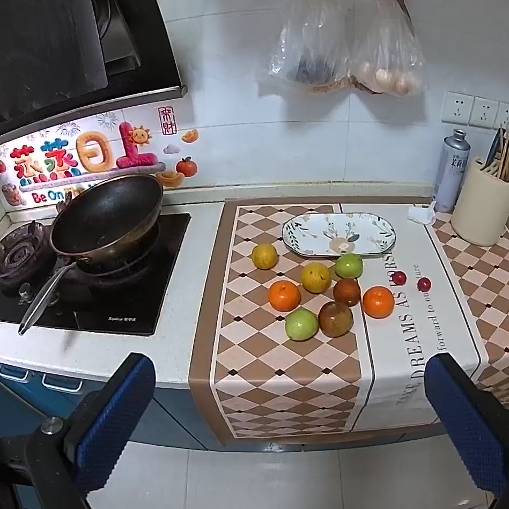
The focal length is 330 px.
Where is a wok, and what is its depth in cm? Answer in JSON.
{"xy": [101, 224], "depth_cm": 76.5}
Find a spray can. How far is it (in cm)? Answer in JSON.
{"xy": [456, 149], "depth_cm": 75.4}
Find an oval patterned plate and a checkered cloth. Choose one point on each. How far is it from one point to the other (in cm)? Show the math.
Oval patterned plate: at (310, 234), depth: about 81.7 cm
Checkered cloth: at (274, 386), depth: about 54.6 cm
Gap across the image: about 29.7 cm
Depth gap = 81.7 - 54.6 = 27.1 cm
Total distance = sqrt(gap across the image^2 + depth gap^2) = sqrt(29.7^2 + 27.1^2) = 40.2 cm
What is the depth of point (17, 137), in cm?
62.7
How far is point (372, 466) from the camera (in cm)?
104.2
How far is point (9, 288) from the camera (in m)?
0.694
